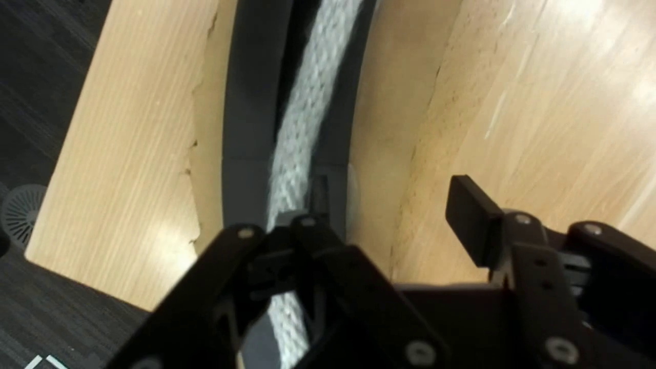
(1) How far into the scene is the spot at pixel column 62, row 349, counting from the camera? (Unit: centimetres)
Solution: About 130.1 centimetres from the camera.
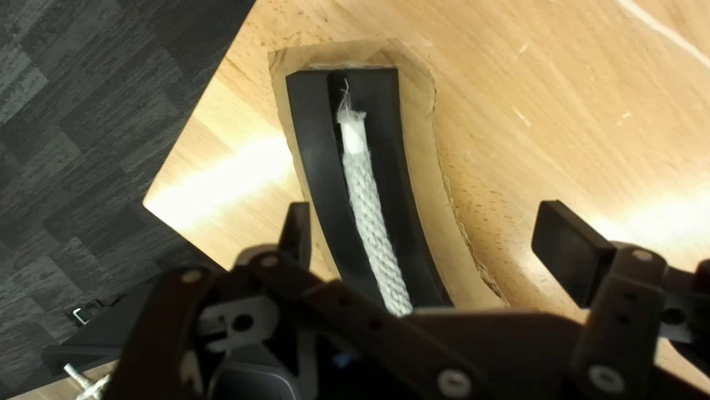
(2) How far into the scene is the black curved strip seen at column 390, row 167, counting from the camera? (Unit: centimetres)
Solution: About 24.2 centimetres from the camera.
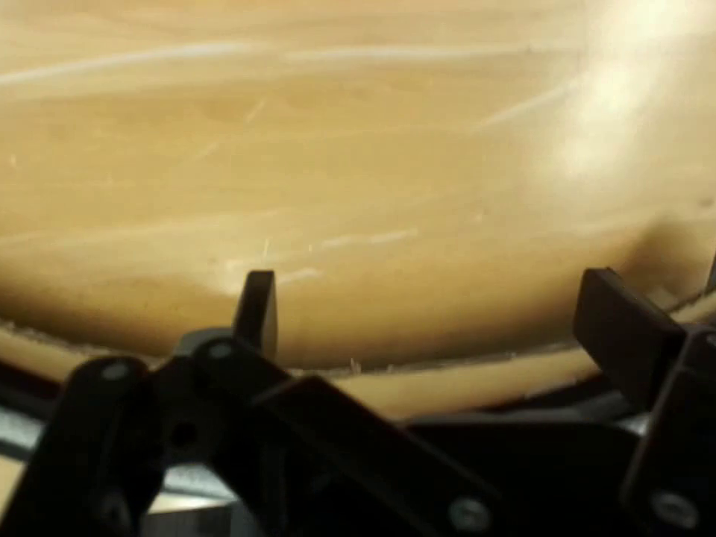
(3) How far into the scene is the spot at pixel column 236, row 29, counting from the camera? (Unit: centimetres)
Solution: About 31.2 centimetres from the camera.
